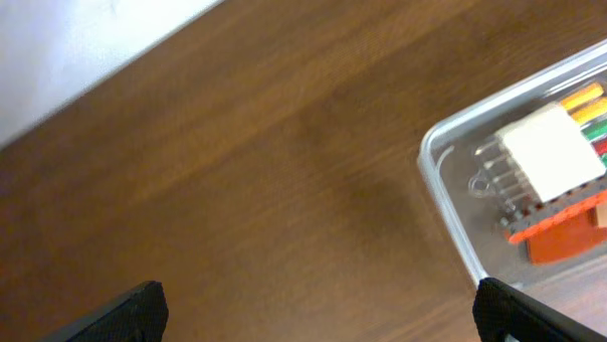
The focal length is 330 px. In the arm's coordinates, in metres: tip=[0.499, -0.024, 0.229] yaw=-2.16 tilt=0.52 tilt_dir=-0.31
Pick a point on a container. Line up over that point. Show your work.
Container: at (500, 258)
Going straight down, the gripper lands at: (358, 226)
Offset right in the image ≈ 0.134 m
Offset up in the image ≈ -0.028 m
Image right, in the arm's axes = (cos(yaw), sin(yaw)) = (cos(-2.16), sin(-2.16)) = (-0.556, -0.831)
Image up, in the arm's axes = (-sin(yaw), cos(yaw)) = (0.831, -0.556)
Move = offset right × image right + offset up × image up = 0.134 × (-0.556, -0.831) + (-0.028) × (0.831, -0.556) = (-0.098, -0.096) m
Target = tip + move = (0.499, -0.024) + (-0.098, -0.096) = (0.401, -0.120) m
Distance to move = √((-0.098)² + (-0.096)²) = 0.137 m
Lined up before moving (within 0.02 m)? 0.137 ≥ 0.02, so no
